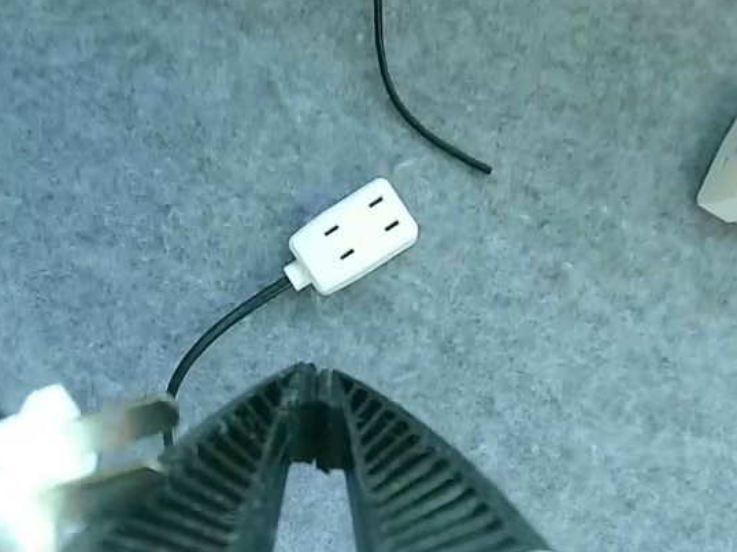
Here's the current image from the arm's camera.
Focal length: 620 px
depth reading for the white outlet socket seen at x=355, y=234 (mm)	254
the spot at pixel x=486, y=63 z-depth (mm)	287
the spot at pixel x=591, y=136 distance to camera (mm)	286
the spot at pixel x=532, y=533 depth (mm)	84
the spot at pixel x=422, y=281 camera range (mm)	276
lens-to-spot at pixel x=313, y=414 distance (mm)	118
lens-to-spot at pixel x=355, y=99 distance (mm)	282
